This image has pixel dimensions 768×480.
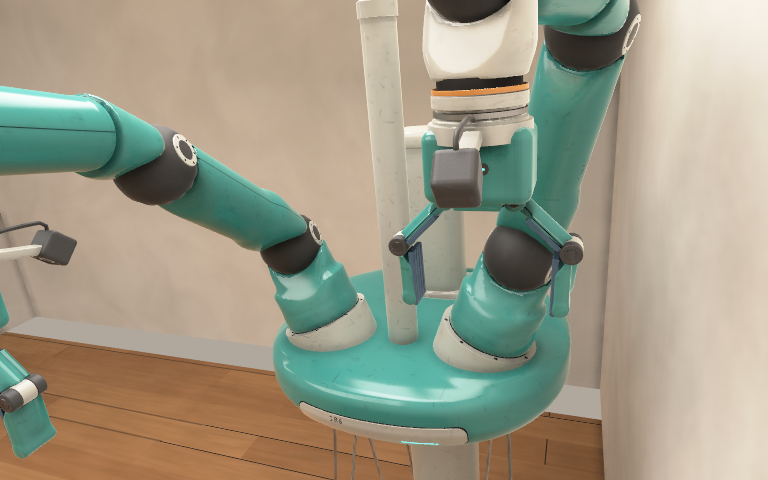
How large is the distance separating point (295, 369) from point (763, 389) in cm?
64.3

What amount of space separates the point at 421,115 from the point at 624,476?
140.2 centimetres

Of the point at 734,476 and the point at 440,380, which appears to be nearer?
the point at 734,476

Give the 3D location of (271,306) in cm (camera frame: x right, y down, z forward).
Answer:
(-57.8, 34.2, 263.1)

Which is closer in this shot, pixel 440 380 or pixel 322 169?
pixel 440 380

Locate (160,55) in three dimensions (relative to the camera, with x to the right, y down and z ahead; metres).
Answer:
(-1.023, -0.844, 2.343)

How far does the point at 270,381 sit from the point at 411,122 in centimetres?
136.5

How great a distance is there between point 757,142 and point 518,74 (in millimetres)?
222

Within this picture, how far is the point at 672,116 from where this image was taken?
75.3 centimetres

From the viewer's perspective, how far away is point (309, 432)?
6.776 ft

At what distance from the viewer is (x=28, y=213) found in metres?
3.03

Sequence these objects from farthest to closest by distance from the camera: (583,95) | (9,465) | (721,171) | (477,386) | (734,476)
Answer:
(9,465)
(477,386)
(583,95)
(721,171)
(734,476)

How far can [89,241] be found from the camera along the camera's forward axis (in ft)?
9.61

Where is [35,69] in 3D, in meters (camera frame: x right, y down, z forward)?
(-1.787, -0.874, 2.626)

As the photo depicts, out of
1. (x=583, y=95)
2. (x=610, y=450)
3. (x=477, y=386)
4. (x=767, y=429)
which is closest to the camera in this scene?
(x=767, y=429)

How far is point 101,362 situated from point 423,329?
2452mm

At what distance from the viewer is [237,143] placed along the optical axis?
7.755 feet

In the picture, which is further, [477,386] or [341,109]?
[341,109]

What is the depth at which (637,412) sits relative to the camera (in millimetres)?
995

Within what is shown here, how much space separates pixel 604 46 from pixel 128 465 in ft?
7.13

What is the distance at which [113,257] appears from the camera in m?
2.91

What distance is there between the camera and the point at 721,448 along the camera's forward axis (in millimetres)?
452

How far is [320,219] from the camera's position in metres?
2.35
